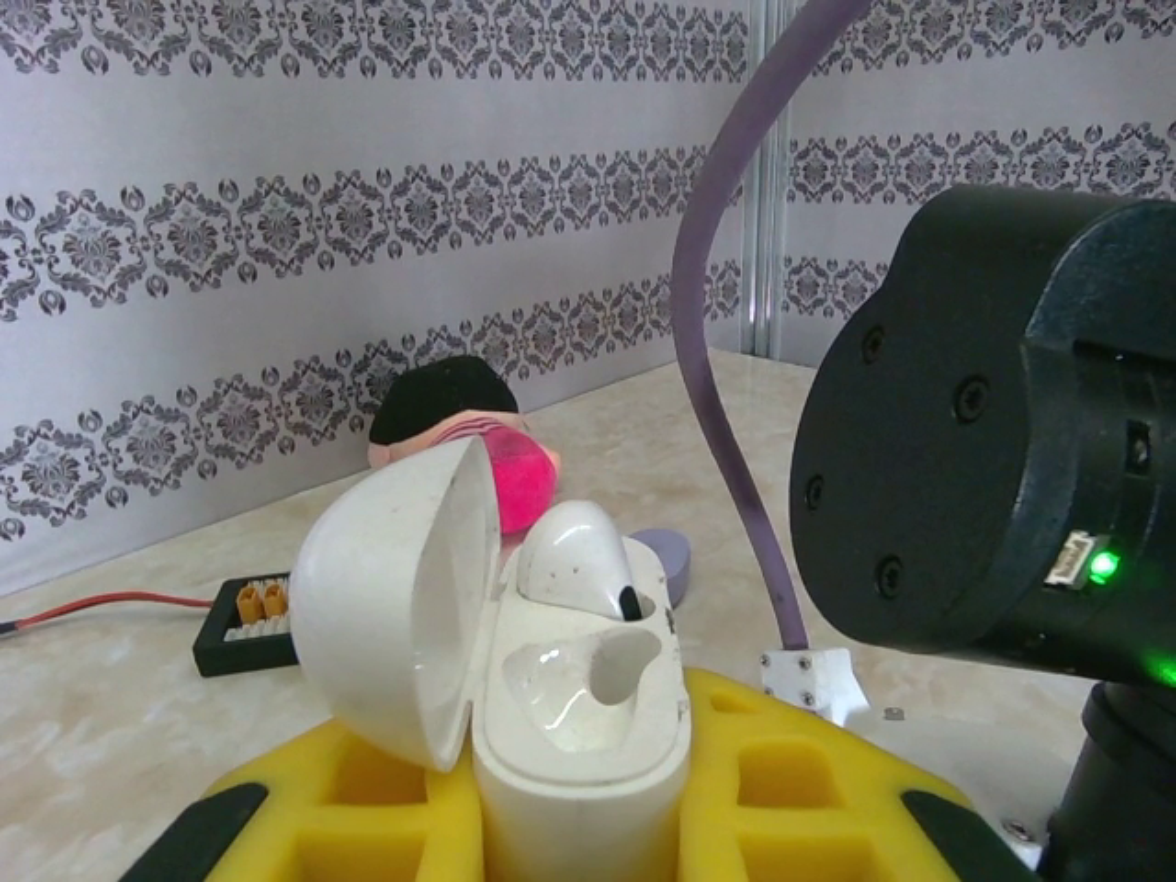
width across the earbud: 12 mm
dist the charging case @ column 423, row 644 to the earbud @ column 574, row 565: 25 mm
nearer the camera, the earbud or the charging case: the charging case
